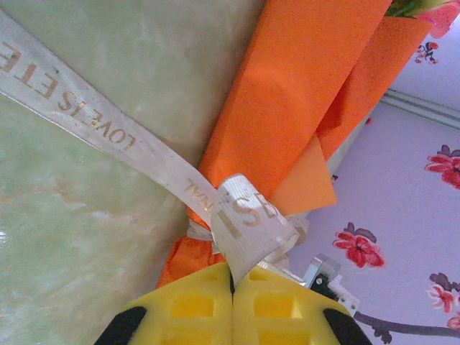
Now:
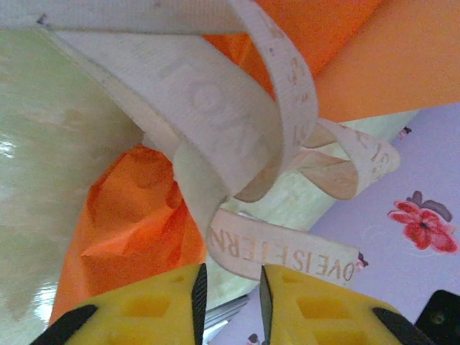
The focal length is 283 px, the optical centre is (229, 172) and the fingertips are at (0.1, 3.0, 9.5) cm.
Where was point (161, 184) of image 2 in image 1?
[203, 256]
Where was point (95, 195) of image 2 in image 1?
[169, 265]
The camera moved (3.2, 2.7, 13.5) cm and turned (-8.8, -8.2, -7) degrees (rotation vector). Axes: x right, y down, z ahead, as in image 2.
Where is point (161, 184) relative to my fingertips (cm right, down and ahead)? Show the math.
In image 1: (203, 256)
Lens distortion: small
Corrected for the turn = (203, 256) rotated by (8.8, 8.2, 7) degrees = (237, 209)
Shift in x = 237 - 161 = 76 px
Pixels from centre = 237 - 229 = 8 px
Depth = (focal length · move right - pixels from centre · move ahead) / shift = (283 · 3.2 - 8 · 13.5) / 76 = (905.6 - 108) / 76 = 797.6 / 76 = 10.5 cm
Right of the camera = (x - centre x) · depth / focal length = (161 - 229) · 10.5 / 283 = -2.5 cm
Down from the camera = (y - centre y) · depth / focal length = (184 - 172) · 10.5 / 283 = 0.4 cm
Offset = (right, down, depth) - fingertips = (-2.5, 0.4, 10.5) - (0.1, 3.0, 9.5) = (-2.6, -2.6, 1.0) cm
Between the fingers? no
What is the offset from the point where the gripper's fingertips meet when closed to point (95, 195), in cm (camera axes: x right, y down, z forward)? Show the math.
In image 1: (169, 265)
Lens distortion: small
Corrected for the turn = (169, 265) rotated by (8.8, 8.2, 7) degrees = (204, 212)
Shift in x = 204 - 95 = 109 px
Pixels from centre = 204 - 229 = -25 px
Depth = (focal length · move right - pixels from centre · move ahead) / shift = (283 · 3.2 - (-25) · 13.5) / 109 = (905.6 - (-337.5)) / 109 = 1243.1 / 109 = 11.4 cm
Right of the camera = (x - centre x) · depth / focal length = (95 - 229) · 11.4 / 283 = -5.4 cm
Down from the camera = (y - centre y) · depth / focal length = (195 - 172) · 11.4 / 283 = 0.9 cm
Offset = (right, down, depth) - fingertips = (-5.4, 0.9, 11.4) - (0.1, 3.0, 9.5) = (-5.5, -2.1, 1.9) cm
Between the fingers? no
